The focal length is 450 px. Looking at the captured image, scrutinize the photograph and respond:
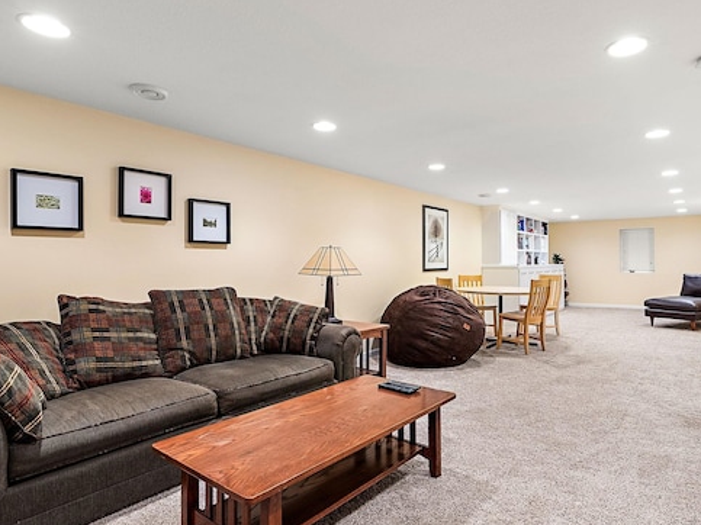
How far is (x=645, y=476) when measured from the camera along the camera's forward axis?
2.20 metres

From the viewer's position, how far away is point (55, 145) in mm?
3033

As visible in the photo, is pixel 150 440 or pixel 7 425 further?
pixel 150 440

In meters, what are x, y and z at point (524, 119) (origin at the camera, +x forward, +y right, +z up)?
(3.16, 1.28, 1.04)

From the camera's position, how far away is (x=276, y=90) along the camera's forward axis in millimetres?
2812

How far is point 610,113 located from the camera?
2.97m

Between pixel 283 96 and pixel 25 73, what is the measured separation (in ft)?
4.51

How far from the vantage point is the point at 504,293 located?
17.9ft

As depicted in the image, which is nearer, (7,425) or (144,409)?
(7,425)

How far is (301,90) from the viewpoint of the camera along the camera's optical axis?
2789mm

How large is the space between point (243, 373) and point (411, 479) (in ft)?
3.95

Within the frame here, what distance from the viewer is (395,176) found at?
5.24 m

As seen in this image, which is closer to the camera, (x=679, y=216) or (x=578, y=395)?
(x=578, y=395)

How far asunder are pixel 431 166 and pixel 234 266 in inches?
89.1

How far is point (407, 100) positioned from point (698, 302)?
7.16m

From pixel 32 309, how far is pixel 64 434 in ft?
4.15

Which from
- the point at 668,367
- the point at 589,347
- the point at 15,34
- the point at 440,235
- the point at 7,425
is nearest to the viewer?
the point at 7,425

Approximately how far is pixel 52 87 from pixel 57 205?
70 centimetres

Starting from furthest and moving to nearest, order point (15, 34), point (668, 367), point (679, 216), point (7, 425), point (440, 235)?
point (679, 216) > point (440, 235) > point (668, 367) > point (15, 34) > point (7, 425)

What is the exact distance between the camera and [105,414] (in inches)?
85.3

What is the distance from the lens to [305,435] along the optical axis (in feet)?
6.26

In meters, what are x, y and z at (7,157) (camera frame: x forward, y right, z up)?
(2.84, -1.99, 0.61)

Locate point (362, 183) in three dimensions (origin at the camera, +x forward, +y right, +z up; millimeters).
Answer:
(5343, 158, 939)
